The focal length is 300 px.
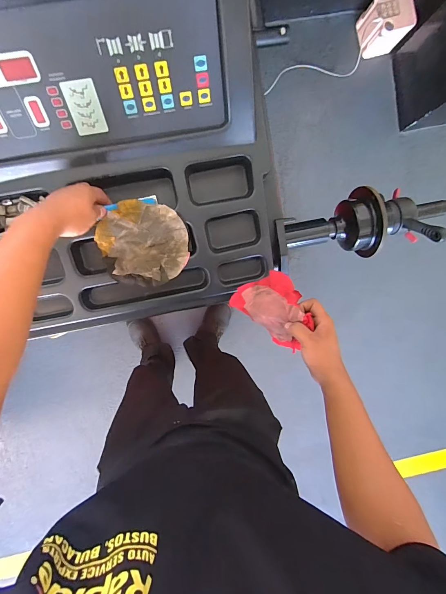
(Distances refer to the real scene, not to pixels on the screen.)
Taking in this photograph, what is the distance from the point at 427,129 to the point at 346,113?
368 millimetres

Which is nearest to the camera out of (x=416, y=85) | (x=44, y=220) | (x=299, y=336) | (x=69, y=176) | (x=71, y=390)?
(x=44, y=220)

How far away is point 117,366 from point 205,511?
124.1cm

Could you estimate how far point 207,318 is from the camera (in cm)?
136.0

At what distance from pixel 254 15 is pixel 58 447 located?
1.788 m

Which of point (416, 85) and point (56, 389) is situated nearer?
point (416, 85)

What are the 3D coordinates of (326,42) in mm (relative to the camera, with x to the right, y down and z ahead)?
(442, -1093, 1299)

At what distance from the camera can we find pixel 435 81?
3.662ft

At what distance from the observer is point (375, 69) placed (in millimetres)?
1277

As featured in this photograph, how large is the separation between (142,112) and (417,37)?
55.21 inches

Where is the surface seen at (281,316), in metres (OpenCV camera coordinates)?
(0.098, 0.034, 0.512)

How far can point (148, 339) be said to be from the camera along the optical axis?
4.457 ft

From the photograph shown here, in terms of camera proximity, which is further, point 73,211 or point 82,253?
point 82,253

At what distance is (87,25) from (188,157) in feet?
0.697

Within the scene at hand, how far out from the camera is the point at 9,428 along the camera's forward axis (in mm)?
1501

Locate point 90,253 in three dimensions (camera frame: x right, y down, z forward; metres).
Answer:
(-0.260, -0.086, 0.591)

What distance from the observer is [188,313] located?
4.634ft

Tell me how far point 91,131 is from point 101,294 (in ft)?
0.955

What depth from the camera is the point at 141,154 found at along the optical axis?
520mm

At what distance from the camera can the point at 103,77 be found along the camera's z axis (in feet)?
1.485

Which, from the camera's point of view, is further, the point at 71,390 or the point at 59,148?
the point at 71,390

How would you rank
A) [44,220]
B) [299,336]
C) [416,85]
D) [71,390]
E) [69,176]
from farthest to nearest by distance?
[71,390], [416,85], [69,176], [299,336], [44,220]

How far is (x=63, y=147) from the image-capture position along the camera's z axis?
51.0cm
